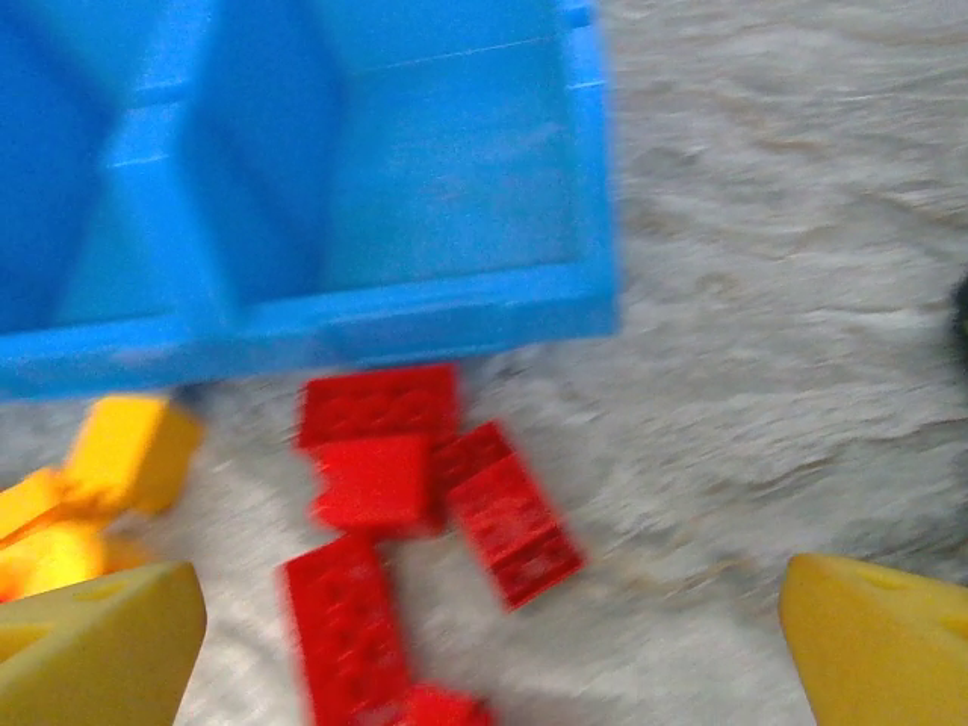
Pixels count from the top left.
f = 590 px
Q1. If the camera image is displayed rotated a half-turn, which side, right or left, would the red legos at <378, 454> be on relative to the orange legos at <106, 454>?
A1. left

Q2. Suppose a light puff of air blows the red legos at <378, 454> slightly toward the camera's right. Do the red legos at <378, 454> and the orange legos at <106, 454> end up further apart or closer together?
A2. further apart

